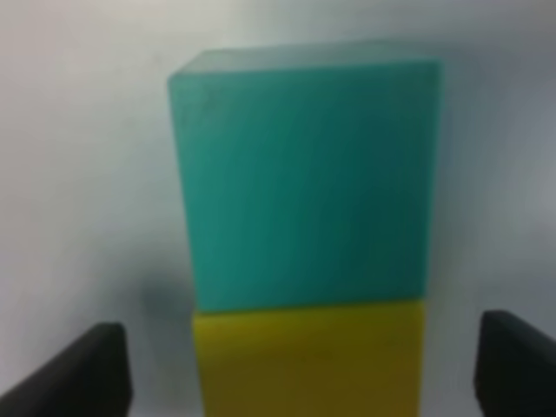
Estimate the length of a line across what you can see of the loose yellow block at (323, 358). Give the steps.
Real size ~ 4.2 cm
Opposite edges: (197, 358), (420, 358)
Apparent size = 420 - 197 = 223 px
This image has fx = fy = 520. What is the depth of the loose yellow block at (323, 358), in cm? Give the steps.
Distance from the camera = focal length * real size / apparent size = 520 * 4.2 / 223 = 9.8 cm
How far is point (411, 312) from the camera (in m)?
0.10
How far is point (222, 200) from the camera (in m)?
0.09
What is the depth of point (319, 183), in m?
0.09
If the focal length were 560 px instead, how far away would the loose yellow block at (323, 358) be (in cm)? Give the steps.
Distance from the camera = focal length * real size / apparent size = 560 * 4.2 / 223 = 10.5 cm
